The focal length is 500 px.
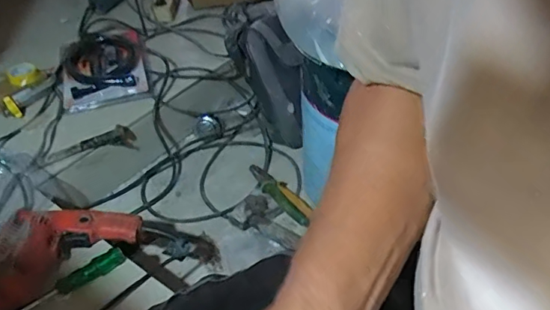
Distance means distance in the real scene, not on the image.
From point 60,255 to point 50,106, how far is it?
409 millimetres

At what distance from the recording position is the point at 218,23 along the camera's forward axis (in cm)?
129.0

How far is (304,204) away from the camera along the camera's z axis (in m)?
0.918

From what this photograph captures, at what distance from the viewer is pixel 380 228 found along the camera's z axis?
314mm

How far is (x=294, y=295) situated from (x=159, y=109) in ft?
2.638

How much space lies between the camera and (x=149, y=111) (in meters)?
1.012

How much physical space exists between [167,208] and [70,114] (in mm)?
268

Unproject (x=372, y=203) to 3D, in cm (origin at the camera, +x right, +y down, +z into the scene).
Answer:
(6.2, 3.1, 32.0)

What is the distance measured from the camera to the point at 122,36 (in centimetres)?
121.5

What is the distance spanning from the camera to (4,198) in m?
0.823

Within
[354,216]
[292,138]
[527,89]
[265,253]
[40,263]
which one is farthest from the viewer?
[292,138]

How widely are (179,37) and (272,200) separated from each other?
508 mm

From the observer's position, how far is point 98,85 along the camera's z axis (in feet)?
3.433

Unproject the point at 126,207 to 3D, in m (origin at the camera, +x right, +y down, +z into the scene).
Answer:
(-0.298, 0.104, 1.011)

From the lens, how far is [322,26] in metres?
0.663

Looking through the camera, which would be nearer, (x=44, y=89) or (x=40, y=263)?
(x=40, y=263)

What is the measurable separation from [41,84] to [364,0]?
854mm

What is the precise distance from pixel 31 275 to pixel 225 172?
0.447 m

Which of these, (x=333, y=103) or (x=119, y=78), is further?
(x=119, y=78)

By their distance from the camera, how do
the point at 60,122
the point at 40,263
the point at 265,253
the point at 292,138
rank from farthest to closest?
the point at 292,138, the point at 60,122, the point at 265,253, the point at 40,263

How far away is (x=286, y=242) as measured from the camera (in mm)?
888

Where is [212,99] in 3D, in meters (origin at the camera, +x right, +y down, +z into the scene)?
(-0.139, -0.123, 1.112)

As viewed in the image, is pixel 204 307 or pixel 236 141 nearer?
pixel 204 307
